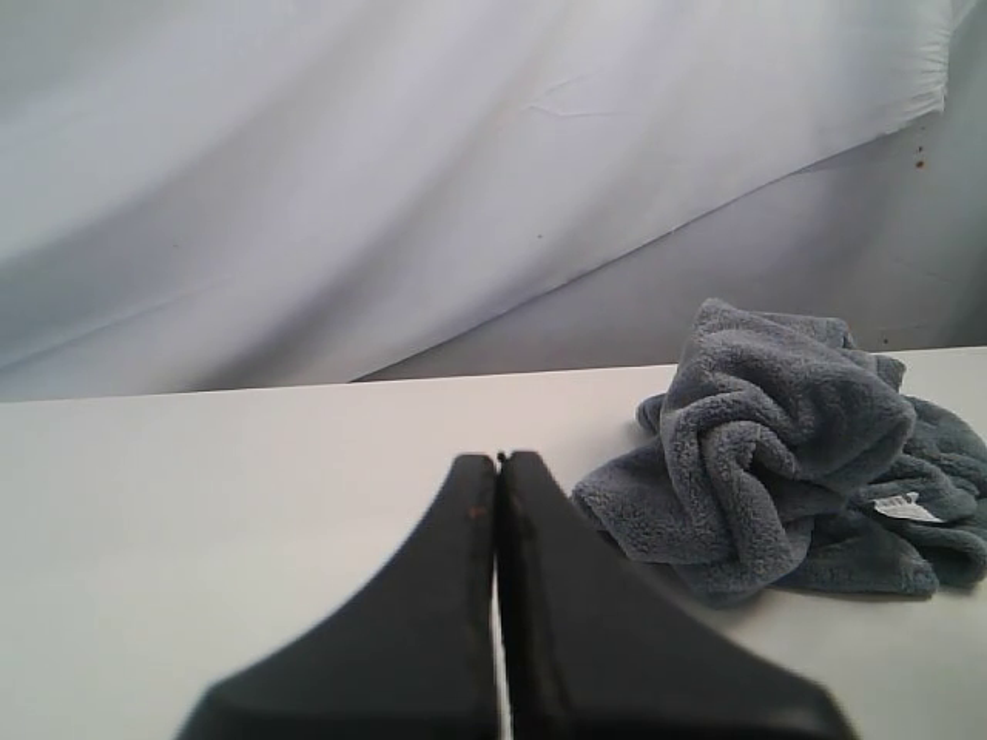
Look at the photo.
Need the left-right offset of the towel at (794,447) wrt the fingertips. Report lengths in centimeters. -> Roughly 12.4 centimeters to the right.
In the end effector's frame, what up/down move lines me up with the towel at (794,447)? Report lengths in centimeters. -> Go 8.3 centimeters down.
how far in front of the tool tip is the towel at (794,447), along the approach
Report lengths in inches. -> 7.1 inches.
